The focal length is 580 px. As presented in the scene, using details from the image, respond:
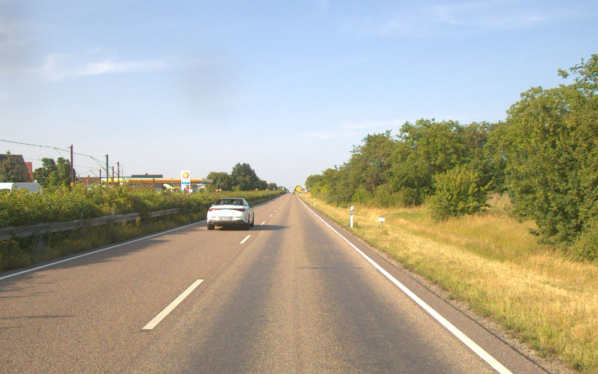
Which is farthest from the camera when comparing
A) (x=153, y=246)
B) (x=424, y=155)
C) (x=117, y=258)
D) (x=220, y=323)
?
(x=424, y=155)

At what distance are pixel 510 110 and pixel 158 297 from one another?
60.3 meters

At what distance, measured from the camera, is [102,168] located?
7644cm

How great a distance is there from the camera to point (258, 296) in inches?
349

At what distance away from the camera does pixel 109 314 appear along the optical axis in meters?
7.44

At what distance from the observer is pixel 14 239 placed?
1321 cm

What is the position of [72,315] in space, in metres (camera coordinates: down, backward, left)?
(1.57, -7.43, 2.92)

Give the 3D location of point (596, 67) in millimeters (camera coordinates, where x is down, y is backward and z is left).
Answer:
(-6109, -30890, -15926)

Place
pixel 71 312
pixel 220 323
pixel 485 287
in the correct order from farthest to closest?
pixel 485 287 > pixel 71 312 > pixel 220 323

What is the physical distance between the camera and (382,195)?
64.8 meters

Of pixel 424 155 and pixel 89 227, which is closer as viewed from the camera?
pixel 89 227

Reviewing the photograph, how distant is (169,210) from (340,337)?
25038mm

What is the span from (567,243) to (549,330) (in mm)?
16429

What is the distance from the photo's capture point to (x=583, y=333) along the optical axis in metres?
6.72

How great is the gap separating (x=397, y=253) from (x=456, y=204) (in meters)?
27.3

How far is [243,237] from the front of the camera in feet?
68.5

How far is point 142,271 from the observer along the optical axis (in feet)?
38.2

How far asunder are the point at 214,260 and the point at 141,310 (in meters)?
6.01

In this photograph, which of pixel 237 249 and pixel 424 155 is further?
pixel 424 155

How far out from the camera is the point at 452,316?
7455mm

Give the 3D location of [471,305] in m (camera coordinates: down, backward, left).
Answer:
(1.67, -8.47, -2.54)

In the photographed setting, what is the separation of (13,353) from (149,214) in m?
19.8

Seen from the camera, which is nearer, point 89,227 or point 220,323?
point 220,323
